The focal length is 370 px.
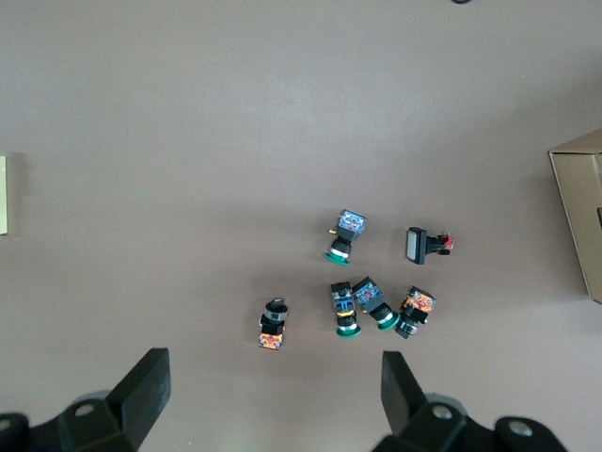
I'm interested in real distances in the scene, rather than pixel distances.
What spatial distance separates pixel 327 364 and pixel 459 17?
55.6 cm

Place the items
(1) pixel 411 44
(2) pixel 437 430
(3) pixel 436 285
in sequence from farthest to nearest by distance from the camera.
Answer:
(3) pixel 436 285 → (1) pixel 411 44 → (2) pixel 437 430

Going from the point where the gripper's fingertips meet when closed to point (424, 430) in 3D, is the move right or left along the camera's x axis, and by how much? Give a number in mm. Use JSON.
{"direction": "right", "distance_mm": 44}

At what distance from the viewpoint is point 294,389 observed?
0.610 m

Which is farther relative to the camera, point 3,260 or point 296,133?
point 3,260

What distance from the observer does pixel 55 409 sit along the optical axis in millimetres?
626

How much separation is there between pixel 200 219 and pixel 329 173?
20.9 centimetres

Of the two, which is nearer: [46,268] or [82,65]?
[82,65]

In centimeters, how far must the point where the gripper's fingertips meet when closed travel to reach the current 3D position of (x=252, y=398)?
51.3

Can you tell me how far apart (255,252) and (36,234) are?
34.8 centimetres

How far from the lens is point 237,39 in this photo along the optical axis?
51.0 cm

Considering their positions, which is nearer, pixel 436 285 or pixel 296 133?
pixel 296 133

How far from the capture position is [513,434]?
0.094 m

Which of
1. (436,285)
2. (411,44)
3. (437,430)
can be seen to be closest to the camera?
(437,430)

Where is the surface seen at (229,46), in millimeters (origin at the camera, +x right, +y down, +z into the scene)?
(-105, -256, 512)

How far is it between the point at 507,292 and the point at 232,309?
1.434 ft

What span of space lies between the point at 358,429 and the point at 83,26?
760mm

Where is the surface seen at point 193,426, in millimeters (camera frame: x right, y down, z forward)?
(-191, 345, 628)

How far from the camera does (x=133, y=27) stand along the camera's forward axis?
50.9 centimetres

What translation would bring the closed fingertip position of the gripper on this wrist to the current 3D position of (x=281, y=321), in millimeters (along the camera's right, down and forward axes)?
(-23, 86, 399)

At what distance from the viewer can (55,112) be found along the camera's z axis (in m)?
0.533

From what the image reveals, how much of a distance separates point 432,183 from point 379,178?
0.260 feet

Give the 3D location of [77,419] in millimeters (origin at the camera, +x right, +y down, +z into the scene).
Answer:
(-64, 54, 101)

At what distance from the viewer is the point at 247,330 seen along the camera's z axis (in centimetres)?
59.2

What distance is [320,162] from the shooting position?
1.770 feet

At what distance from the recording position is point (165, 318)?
1.938 ft

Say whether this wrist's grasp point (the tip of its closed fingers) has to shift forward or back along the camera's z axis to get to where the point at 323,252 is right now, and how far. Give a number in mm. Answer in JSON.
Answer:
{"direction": "forward", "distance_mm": 401}
